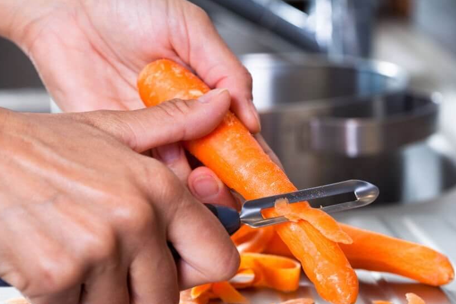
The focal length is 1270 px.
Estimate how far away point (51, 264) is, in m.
0.506
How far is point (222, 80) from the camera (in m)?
0.661
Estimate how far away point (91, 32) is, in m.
0.714
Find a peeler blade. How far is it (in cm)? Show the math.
Location: (310, 195)
Endpoints: (240, 214), (377, 188)
Apparent span = sqrt((377 - 240)**2 + (214 - 188)**2) = 139 px
True span ~ 6.3 cm
Distance = focal length * true span / apparent span = 1270 * 6.3 / 139 = 57.6 cm
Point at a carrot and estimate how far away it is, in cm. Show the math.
Location: (259, 183)
Endpoints: (151, 62), (357, 296)
Apparent span = sqrt((357 - 151)**2 + (296 - 62)**2) = 312 px
True span ~ 15.0 cm
Distance = focal length * true span / apparent span = 1270 * 15.0 / 312 = 61.1 cm
